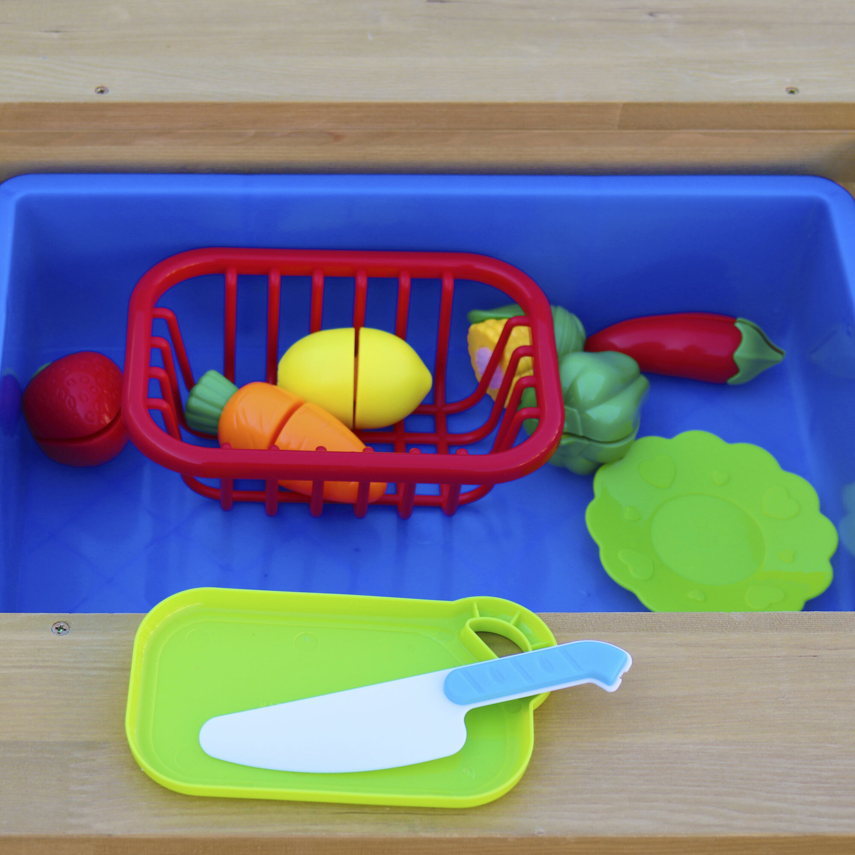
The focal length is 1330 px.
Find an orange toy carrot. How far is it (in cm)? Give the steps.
Pixel: (273, 426)
Edge pixels: (193, 388), (384, 484)
Span in the image = √((384 - 193)² + (484 - 388)²) = 214 px
Physical span ≈ 9.2 cm
Distance = focal length × physical span / span in the image = 1330 × 9.2 / 214 = 57.2 cm
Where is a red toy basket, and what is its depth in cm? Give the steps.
Pixel: (399, 437)
Edge pixels: (125, 365), (560, 399)
Span in the image = √((560 - 125)² + (399 - 365)²) = 436 px
Physical span ≈ 19.0 cm
Distance = focal length × physical span / span in the image = 1330 × 19.0 / 436 = 58.0 cm
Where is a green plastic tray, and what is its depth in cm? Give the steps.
Pixel: (307, 663)
Edge pixels: (132, 680), (543, 697)
Span in the image = √((543 - 132)² + (697 - 680)²) = 411 px
Physical span ≈ 14.5 cm
Distance = focal length × physical span / span in the image = 1330 × 14.5 / 411 = 46.9 cm
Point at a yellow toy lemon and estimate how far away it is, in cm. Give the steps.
Pixel: (356, 374)
Edge pixels: (279, 361), (430, 386)
Span in the image = √((430 - 279)² + (386 - 361)²) = 153 px
Physical span ≈ 6.7 cm
Distance = focal length × physical span / span in the image = 1330 × 6.7 / 153 = 58.2 cm
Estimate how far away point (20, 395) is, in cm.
58.1
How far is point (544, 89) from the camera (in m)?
0.59
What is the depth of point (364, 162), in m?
0.59
